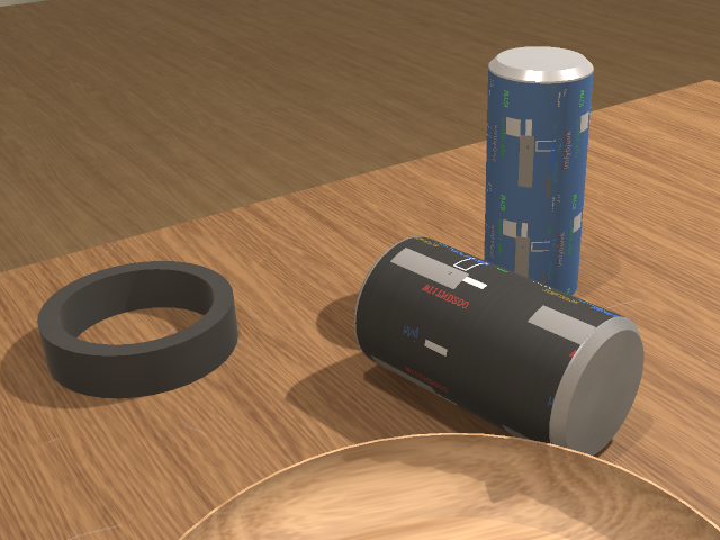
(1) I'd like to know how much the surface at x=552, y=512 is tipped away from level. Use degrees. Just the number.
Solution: 34
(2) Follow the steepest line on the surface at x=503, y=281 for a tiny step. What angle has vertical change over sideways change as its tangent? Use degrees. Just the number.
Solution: 2
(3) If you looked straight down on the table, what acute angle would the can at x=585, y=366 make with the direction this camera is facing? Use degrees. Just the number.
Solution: 42
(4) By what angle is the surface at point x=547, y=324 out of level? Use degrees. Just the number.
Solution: 22
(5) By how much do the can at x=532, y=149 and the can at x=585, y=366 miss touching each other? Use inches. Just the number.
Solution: 1.5
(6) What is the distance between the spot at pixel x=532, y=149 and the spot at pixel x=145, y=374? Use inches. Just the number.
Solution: 8.5
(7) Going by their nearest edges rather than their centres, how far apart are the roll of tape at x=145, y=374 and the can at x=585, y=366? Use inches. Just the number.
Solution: 2.7
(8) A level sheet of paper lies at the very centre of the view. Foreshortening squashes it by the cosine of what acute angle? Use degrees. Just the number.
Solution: 62
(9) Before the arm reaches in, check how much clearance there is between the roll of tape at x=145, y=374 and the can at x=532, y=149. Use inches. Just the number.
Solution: 5.4
